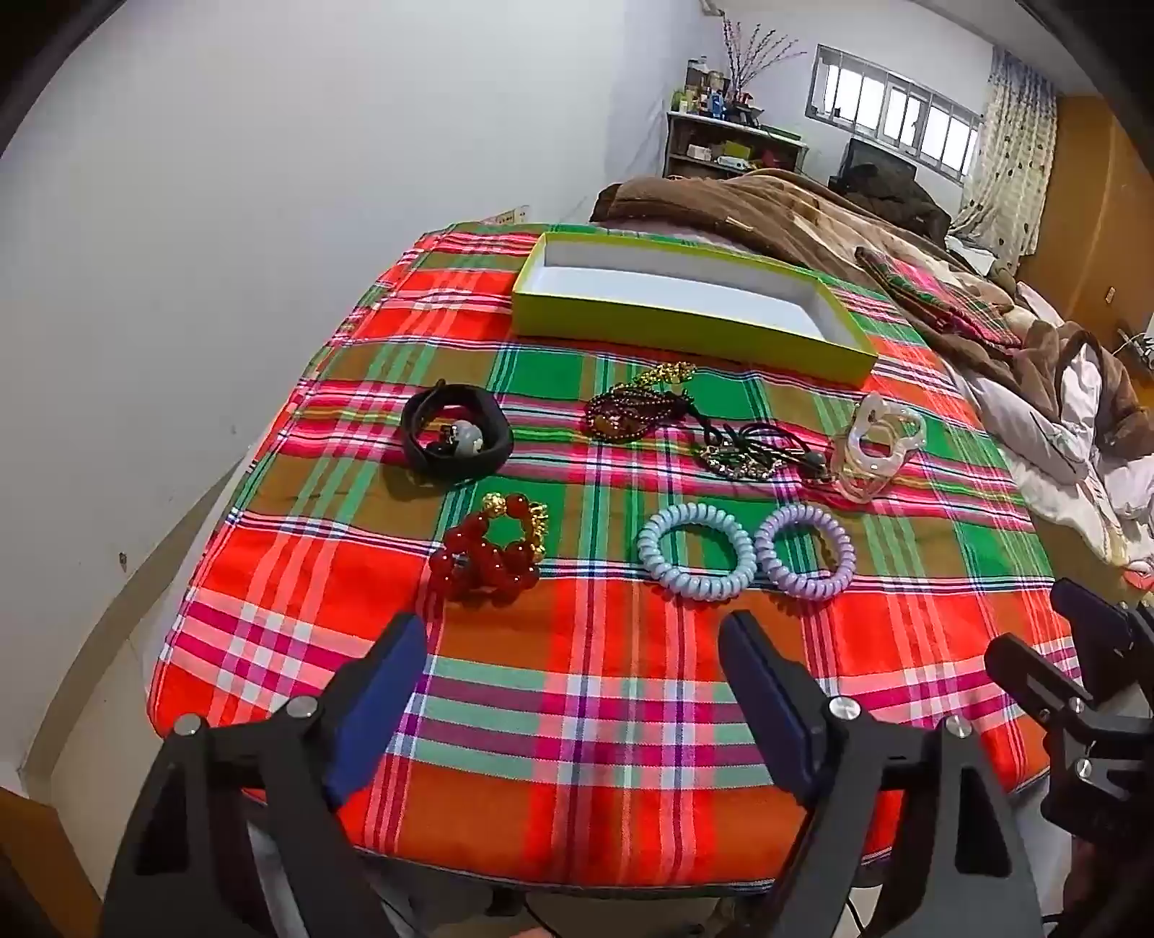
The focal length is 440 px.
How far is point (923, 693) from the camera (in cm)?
14.2
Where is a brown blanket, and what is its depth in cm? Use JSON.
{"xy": [787, 216], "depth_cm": 63.7}
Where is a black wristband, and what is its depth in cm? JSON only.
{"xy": [426, 460], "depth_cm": 20.1}
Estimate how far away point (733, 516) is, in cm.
19.8
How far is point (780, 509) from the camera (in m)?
0.196
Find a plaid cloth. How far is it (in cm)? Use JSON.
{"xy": [575, 740], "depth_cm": 13.9}
